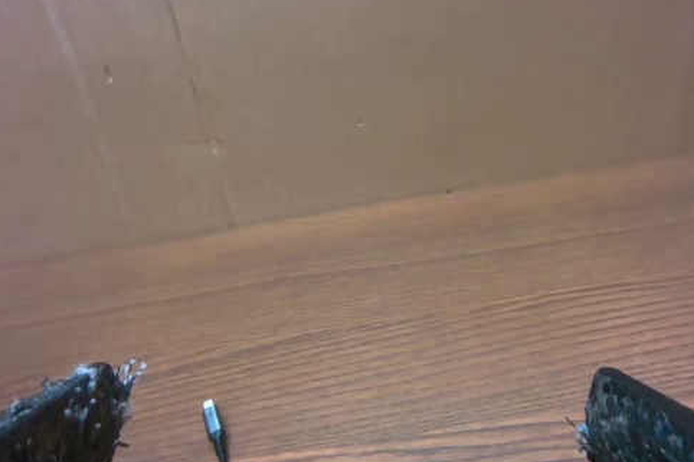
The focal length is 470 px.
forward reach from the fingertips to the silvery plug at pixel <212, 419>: 16 cm
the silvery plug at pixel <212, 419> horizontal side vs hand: Left
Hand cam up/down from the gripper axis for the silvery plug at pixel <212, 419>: Down
